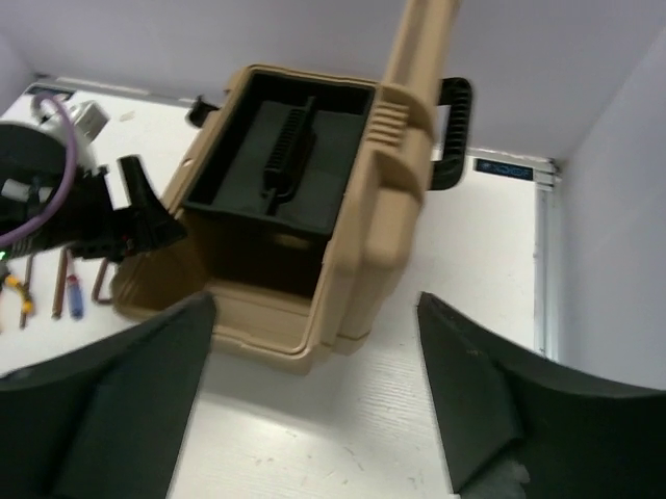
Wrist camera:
Q1. How far into the scene is pixel <52, 304>, counting from the camera? Use a full sentence.
A1. The depth at pixel <52, 304> is 64.3 cm.

Q2. Would you say pixel <183, 101> sits under 60 cm away from the camera?
A2. no

Q3. Depth to pixel <228, 53>, please. Use a full sentence.
A3. Measured from the camera, pixel <228, 53> is 77.2 cm away.

Q4. what is distance of pixel <125, 113> to the camera
Use a full sentence.
A4. In this image, the depth of pixel <125, 113> is roughly 86.3 cm.

Q5. the depth at pixel <388, 115>? Use a full sentence.
A5. In camera coordinates, pixel <388, 115> has a depth of 25.4 cm.

Q6. Distance of pixel <240, 341> from the lens? Use a full sentence.
A6. The distance from the camera to pixel <240, 341> comes out to 42.9 cm.

Q7. Need depth of pixel <59, 301> from the camera. Use a full sentence.
A7. Seen from the camera, pixel <59, 301> lies at a depth of 64.2 cm.

